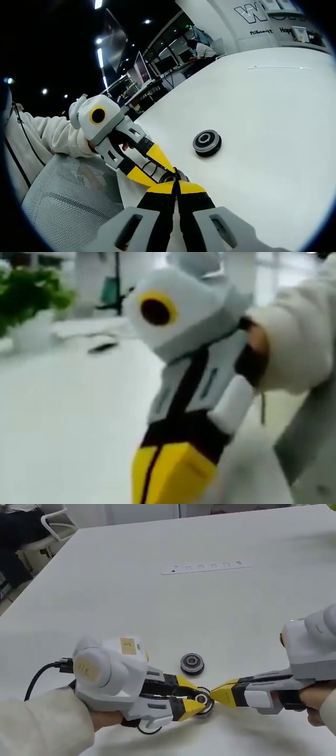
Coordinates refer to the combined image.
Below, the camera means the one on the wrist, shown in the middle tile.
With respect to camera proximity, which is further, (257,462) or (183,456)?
(257,462)

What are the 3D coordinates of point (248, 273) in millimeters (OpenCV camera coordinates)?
(1680, -2222, 4764)

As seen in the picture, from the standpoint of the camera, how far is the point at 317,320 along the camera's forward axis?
20.9cm

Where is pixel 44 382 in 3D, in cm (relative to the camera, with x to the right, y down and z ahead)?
(-22.0, 0.1, 41.6)

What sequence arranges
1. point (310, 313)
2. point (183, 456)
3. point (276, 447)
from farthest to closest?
1. point (276, 447)
2. point (310, 313)
3. point (183, 456)

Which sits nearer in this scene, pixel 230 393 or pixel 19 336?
pixel 230 393

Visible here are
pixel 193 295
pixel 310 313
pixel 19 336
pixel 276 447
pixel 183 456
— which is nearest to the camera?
pixel 183 456

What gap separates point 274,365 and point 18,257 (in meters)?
3.774

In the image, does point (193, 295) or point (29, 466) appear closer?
point (193, 295)

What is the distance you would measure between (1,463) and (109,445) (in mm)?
111

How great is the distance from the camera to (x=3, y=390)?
38.1 centimetres

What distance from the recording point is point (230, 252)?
15.520 ft

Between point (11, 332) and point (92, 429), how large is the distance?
2.095ft

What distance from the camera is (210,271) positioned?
0.165 meters

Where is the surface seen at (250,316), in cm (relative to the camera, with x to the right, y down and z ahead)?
(6.8, -5.3, 19.9)

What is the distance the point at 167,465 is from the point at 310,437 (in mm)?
173

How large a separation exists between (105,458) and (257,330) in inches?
6.67

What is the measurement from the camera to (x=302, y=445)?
0.224m

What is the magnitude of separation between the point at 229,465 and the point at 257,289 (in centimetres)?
530.7

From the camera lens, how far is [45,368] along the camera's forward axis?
1.671 feet

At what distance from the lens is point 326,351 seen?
0.208m

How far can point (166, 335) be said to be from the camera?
0.589 ft

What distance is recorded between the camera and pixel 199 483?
4.85 inches
